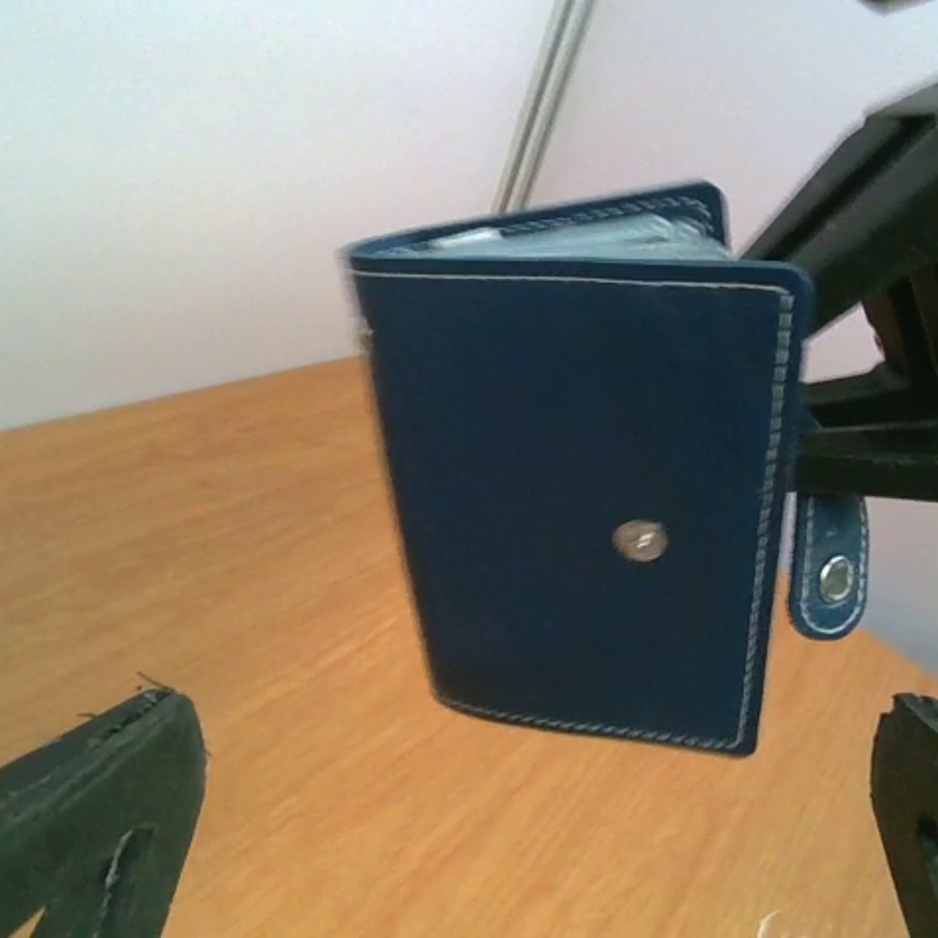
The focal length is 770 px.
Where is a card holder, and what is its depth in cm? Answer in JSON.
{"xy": [591, 413], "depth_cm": 12.9}
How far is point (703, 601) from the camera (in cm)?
13.5
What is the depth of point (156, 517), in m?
0.558
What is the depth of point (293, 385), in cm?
75.9
